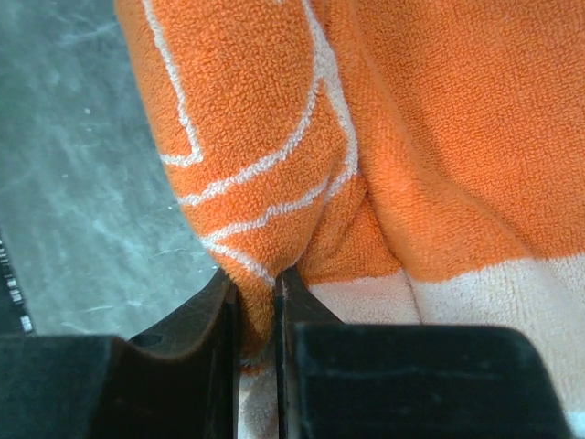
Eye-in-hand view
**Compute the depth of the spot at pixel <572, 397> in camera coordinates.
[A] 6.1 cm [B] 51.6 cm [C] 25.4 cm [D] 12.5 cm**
[D] 12.5 cm

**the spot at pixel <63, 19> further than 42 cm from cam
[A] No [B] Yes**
[A] No

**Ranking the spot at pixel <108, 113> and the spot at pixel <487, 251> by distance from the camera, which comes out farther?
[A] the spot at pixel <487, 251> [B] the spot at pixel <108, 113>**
[B] the spot at pixel <108, 113>

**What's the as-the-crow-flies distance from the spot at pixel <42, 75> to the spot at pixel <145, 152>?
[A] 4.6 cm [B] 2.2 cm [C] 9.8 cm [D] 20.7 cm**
[C] 9.8 cm

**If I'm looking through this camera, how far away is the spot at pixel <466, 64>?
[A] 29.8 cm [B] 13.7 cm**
[B] 13.7 cm

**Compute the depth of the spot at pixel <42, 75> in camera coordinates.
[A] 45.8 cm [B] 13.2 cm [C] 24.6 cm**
[C] 24.6 cm

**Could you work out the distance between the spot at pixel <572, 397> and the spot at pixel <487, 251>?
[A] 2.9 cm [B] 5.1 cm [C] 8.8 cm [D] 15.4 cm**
[B] 5.1 cm

